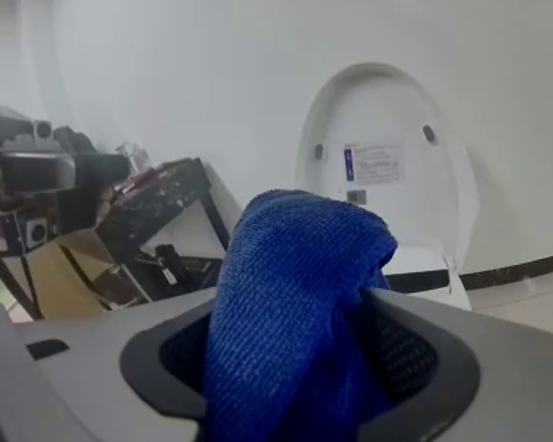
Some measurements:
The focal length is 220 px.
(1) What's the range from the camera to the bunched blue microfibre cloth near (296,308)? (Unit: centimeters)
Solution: 6.2
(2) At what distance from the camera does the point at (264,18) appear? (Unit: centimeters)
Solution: 52.6
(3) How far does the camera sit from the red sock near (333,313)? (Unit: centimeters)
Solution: No red sock in view
